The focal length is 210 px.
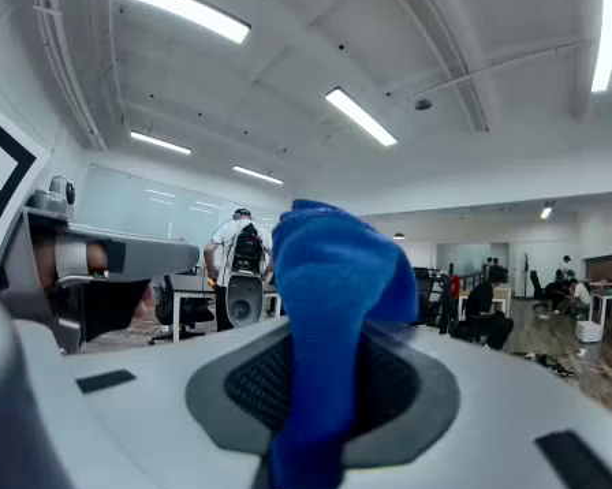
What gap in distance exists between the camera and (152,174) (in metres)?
4.038

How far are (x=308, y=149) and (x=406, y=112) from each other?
2.468 meters

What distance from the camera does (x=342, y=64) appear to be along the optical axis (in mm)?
2095

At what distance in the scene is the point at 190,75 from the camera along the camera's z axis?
2.531 m

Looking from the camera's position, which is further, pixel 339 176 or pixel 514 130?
pixel 339 176

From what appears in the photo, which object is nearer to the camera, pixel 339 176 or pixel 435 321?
pixel 435 321

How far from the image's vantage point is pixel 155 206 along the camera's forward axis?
418.3 cm

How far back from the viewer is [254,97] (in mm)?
3030

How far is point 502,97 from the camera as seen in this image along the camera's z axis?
161.0 centimetres

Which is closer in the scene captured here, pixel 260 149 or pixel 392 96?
pixel 392 96

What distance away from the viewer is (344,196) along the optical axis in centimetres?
462.1

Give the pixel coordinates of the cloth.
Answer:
[332, 312]

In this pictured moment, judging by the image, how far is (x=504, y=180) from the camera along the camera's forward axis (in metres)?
2.099

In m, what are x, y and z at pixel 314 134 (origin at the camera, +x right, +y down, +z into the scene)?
(0.149, -2.295, 3.921)

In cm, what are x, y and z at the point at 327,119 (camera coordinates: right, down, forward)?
(35.3, -230.5, 335.6)

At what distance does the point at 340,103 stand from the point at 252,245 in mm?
1734

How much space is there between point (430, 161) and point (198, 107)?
14.997 feet

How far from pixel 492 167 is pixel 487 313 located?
2147mm
